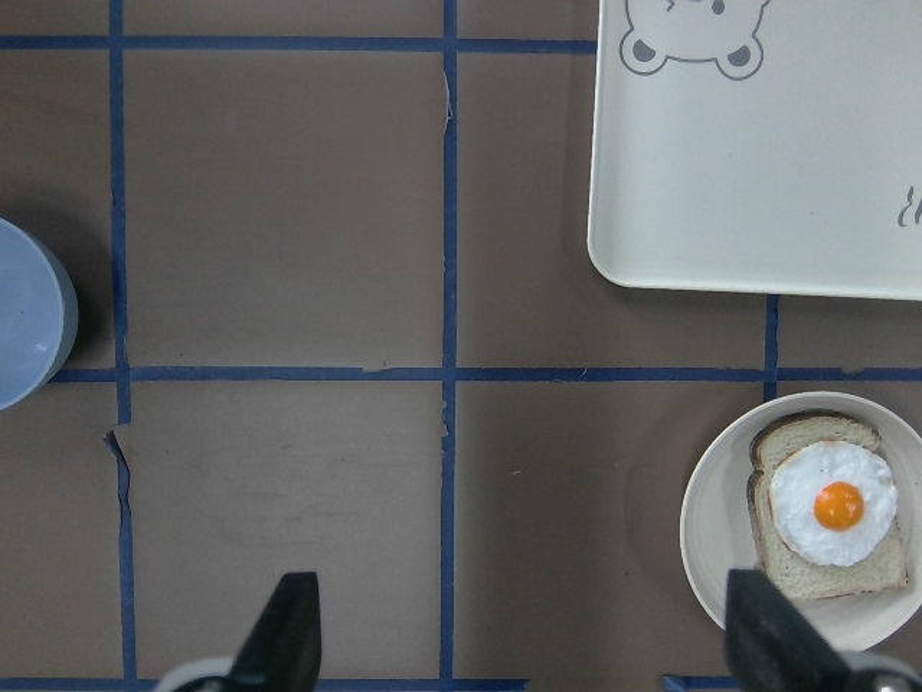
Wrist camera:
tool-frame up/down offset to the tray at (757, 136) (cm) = up 17.4
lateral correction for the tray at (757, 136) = right
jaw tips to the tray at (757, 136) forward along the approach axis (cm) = 34.9
